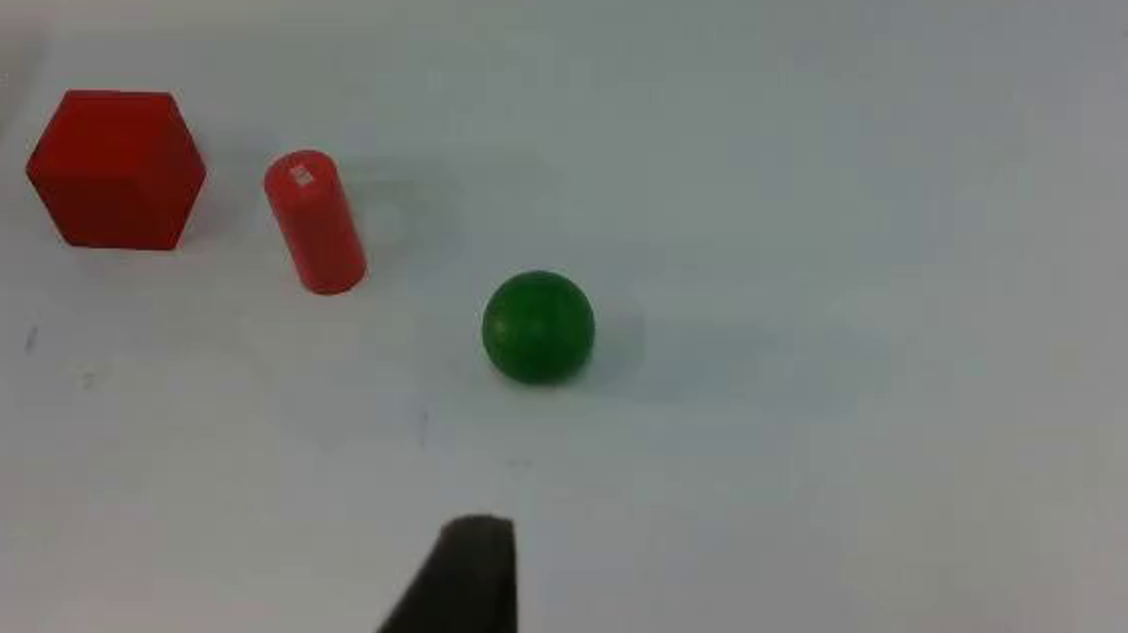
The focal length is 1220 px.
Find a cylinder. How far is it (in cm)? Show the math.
Position in the image: (315, 223)
Endpoints: (280, 236), (351, 209)
Span in pixels = sqrt((351 - 280)^2 + (236 - 209)^2) = 76 px
Real span: about 3.0 cm
Depth = focal length * real span / span in pixels = 1220 * 3.0 / 76 = 48.2 cm
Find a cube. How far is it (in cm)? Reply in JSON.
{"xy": [117, 169], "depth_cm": 50.1}
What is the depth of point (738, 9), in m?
0.62
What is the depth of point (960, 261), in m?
0.50
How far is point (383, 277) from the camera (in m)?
0.52
